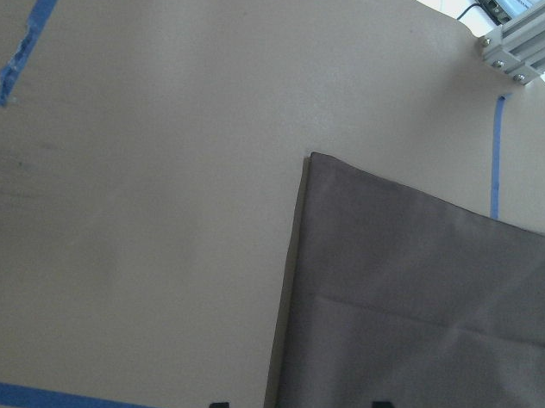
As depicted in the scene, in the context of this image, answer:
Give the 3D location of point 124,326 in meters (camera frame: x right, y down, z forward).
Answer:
(-0.085, 0.070, 0.229)

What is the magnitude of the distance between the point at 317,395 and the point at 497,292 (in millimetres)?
201

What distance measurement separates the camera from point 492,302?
0.352 metres

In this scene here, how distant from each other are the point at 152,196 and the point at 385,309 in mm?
189

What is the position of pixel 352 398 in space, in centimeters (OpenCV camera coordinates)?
(5.5, 13.4, 27.5)

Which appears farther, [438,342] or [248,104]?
[438,342]

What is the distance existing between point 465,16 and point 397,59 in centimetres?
33.3

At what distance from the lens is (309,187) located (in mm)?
300

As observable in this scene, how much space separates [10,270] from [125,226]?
6.2cm

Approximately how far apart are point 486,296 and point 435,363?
0.277 feet

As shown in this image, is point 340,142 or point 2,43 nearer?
point 2,43

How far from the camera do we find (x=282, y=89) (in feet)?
1.024

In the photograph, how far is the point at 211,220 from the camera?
26.5 cm

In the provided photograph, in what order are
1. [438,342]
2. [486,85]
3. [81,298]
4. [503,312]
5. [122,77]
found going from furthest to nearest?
1. [486,85]
2. [503,312]
3. [438,342]
4. [122,77]
5. [81,298]

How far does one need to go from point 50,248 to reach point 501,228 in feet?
1.229

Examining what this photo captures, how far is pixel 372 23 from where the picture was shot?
370mm

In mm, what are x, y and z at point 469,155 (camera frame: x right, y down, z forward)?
(189, -47, 385)

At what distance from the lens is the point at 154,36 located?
10.94 inches

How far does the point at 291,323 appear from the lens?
267 millimetres

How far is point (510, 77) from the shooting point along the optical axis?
437mm

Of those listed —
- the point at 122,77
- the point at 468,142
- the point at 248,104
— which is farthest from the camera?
the point at 468,142

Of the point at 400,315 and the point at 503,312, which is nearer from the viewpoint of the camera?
the point at 400,315

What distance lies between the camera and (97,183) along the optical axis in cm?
24.1
